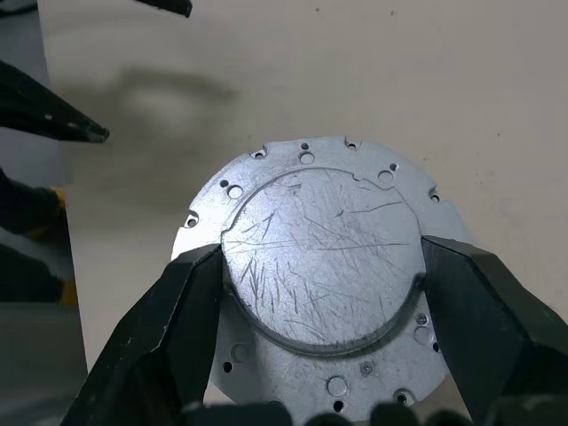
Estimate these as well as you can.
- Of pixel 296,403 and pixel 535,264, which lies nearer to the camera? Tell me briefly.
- It's pixel 296,403.
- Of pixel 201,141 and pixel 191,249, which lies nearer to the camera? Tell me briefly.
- It's pixel 191,249.
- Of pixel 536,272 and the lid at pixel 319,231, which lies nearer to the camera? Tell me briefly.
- It's the lid at pixel 319,231.
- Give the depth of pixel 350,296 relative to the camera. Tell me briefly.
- Its depth is about 9.2 cm.
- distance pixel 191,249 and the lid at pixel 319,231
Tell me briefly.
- My estimate is 3.7 cm.
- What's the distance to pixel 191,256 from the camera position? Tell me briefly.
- It's about 8.8 cm away.
